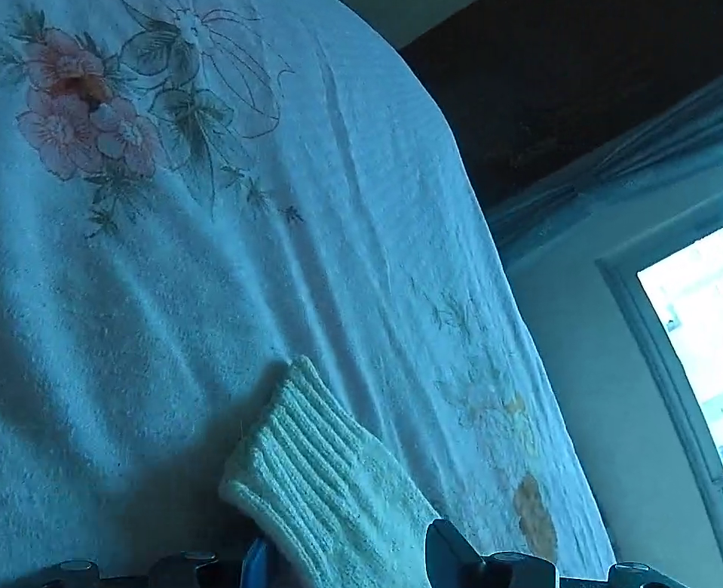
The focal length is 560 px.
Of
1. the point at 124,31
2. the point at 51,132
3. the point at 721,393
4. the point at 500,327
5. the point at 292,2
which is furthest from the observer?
the point at 721,393

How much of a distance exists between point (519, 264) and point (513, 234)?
4.02 inches

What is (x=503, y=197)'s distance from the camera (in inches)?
76.84

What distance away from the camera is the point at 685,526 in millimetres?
1549

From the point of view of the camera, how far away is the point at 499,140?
2012 mm

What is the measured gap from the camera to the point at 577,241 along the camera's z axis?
183.9 cm

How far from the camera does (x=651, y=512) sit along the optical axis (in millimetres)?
1611

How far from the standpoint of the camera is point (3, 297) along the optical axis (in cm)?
9.1

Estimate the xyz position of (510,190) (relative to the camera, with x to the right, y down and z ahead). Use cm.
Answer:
(53.0, -38.3, 196.2)

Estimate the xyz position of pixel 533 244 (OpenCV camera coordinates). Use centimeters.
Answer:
(55.5, -17.4, 178.0)

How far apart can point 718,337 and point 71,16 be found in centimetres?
207.7

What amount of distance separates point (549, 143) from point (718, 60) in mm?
758

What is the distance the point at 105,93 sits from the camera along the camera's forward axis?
0.467 feet

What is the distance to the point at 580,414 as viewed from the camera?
5.822ft

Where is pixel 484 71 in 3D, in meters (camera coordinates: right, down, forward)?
(0.478, -0.897, 2.084)

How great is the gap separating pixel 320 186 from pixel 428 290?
0.287ft

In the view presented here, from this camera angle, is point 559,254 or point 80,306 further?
point 559,254

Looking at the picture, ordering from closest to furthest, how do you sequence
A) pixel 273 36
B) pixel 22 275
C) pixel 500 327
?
pixel 22 275 < pixel 273 36 < pixel 500 327

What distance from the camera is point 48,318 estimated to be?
100 millimetres

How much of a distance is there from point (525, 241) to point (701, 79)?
93.9 cm

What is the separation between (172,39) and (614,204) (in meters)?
1.77

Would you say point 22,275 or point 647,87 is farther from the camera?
point 647,87
